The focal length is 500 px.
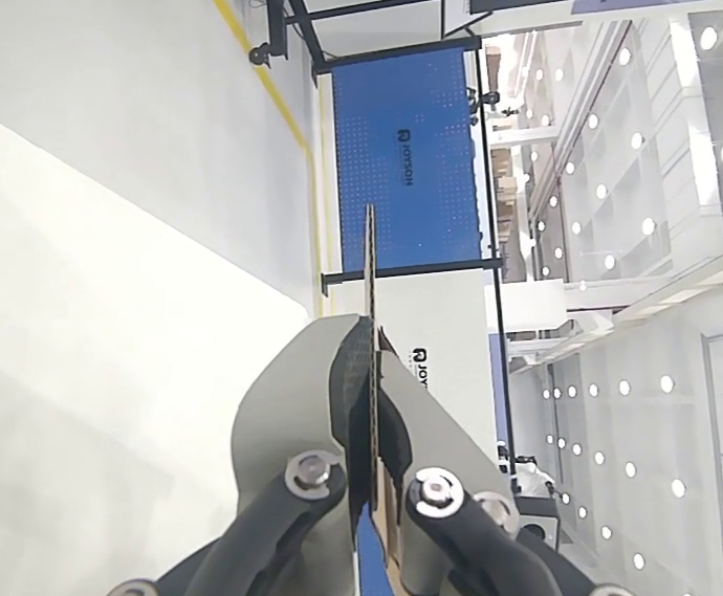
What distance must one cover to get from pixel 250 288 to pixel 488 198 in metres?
2.970

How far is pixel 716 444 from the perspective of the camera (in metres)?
5.127

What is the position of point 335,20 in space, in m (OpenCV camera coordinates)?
(-0.160, -1.731, 3.321)

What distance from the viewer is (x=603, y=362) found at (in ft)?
22.748

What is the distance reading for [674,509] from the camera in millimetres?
5443

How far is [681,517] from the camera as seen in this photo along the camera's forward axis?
209.23 inches

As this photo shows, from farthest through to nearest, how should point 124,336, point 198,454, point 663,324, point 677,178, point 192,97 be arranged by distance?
point 663,324 > point 677,178 > point 192,97 > point 198,454 > point 124,336

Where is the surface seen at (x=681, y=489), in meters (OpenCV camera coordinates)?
(3.652, 2.156, 5.316)

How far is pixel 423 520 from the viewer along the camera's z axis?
0.259ft

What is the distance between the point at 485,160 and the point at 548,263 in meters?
3.783

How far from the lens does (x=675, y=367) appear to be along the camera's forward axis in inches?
225.77

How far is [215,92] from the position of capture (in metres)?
2.018

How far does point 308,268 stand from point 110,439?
9.316 ft

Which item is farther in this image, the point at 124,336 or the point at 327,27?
the point at 327,27

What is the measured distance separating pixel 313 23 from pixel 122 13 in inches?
83.99

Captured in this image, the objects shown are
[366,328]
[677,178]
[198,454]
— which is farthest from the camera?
[677,178]

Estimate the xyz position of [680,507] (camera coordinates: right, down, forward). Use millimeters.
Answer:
(3670, 2377, 5329)

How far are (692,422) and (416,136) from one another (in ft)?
15.321

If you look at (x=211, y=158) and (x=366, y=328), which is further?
(x=211, y=158)

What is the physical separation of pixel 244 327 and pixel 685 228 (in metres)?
5.706

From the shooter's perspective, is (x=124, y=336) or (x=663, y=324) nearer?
(x=124, y=336)

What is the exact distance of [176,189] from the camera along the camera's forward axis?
1.647 m

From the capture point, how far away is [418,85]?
11.589ft
